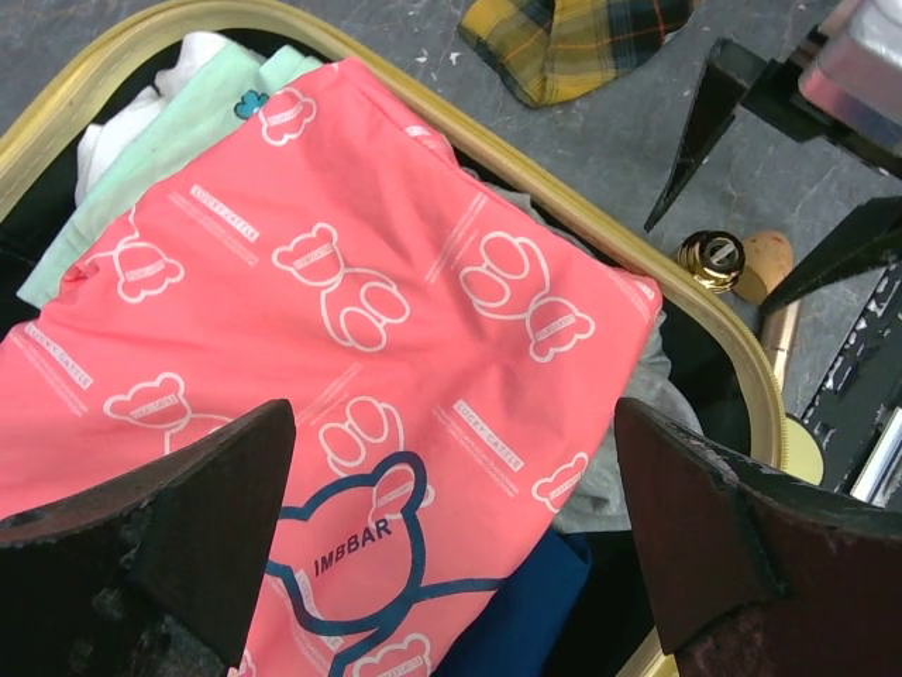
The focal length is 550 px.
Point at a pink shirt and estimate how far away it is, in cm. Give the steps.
Pixel: (324, 264)
Endpoints: (104, 233), (529, 551)
Apparent span = sqrt((529 - 104)**2 + (551 - 233)**2) = 531 px
True span ~ 24.2 cm
Distance from the camera = focal length * true span / apparent span = 550 * 24.2 / 531 = 25.1 cm
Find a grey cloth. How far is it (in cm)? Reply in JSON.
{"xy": [596, 507], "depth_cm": 27.8}
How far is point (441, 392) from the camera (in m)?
0.265
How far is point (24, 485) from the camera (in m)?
0.236
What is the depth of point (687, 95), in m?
0.415
